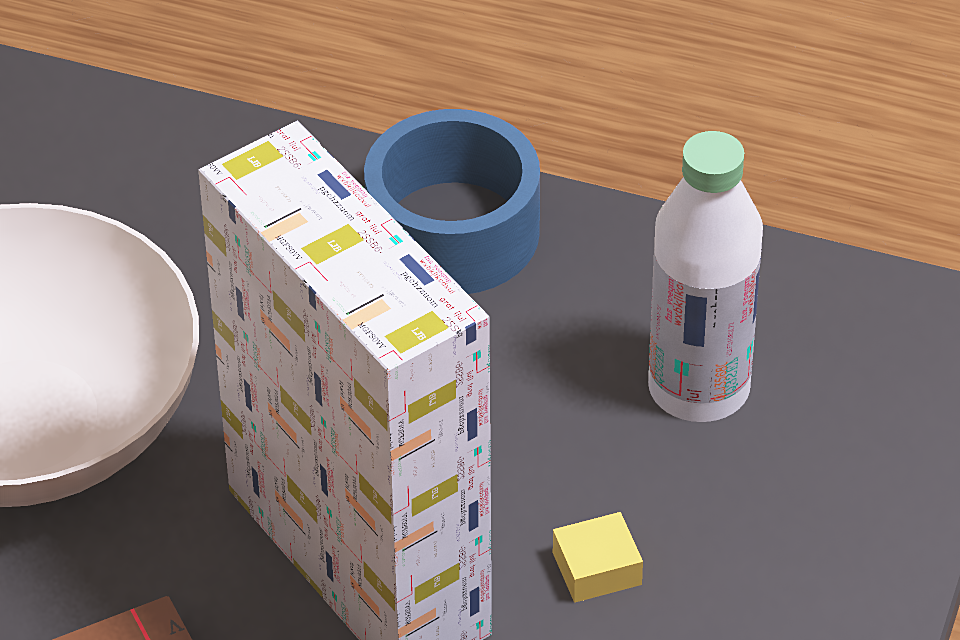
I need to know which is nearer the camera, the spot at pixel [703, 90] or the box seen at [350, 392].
The box seen at [350, 392] is in front.
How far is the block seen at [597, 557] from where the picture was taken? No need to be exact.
It's about 1.7 meters away.
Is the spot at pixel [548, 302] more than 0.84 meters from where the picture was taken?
Yes
